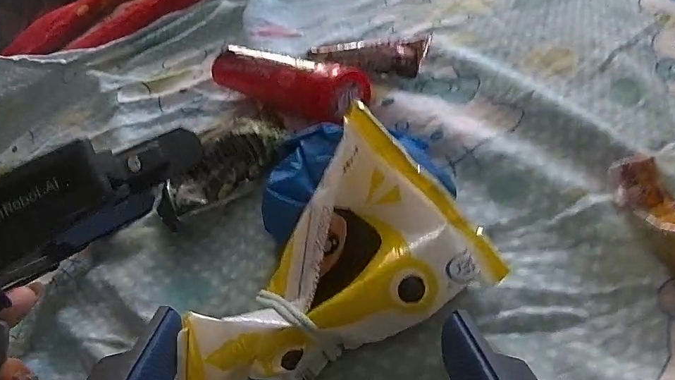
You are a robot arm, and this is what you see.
For the red bottle seen at (318, 92), the width is 1.1 inches.
The red bottle seen at (318, 92) and the brown wrapper seen at (377, 56) sit about 2.1 inches from each other.
